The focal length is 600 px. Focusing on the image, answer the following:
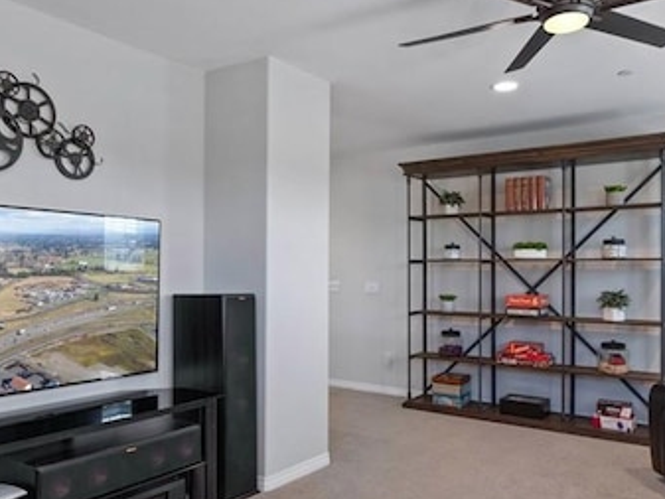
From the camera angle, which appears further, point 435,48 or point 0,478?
point 435,48

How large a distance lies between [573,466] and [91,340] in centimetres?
309

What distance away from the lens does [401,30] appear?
3.18 m

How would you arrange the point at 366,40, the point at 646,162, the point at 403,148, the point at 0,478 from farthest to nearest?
1. the point at 403,148
2. the point at 646,162
3. the point at 366,40
4. the point at 0,478

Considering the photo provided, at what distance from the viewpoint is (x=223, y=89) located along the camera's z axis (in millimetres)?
3750

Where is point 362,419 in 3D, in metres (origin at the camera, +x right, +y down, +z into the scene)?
(0.25, 1.45, 5.17)

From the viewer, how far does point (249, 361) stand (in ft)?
11.3

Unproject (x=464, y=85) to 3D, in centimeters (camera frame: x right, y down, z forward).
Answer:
(91, -113, 417)

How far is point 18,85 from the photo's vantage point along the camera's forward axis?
2.86m

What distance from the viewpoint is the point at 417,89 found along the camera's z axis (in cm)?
425

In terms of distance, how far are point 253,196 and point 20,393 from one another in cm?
160

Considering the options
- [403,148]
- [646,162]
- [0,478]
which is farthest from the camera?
[403,148]

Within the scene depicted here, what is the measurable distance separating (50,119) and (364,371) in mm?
4361

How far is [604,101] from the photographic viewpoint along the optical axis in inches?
181

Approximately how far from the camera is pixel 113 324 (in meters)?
3.21

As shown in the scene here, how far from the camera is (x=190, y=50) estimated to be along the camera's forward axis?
3465 millimetres

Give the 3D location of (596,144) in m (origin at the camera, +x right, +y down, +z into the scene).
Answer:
(2.07, -0.82, 4.75)

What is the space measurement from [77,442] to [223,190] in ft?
5.46

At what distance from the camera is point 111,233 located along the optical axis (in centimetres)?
320

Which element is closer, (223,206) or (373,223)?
(223,206)

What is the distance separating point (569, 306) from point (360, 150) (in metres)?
2.60

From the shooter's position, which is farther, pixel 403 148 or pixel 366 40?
pixel 403 148

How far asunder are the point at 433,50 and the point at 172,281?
203 centimetres
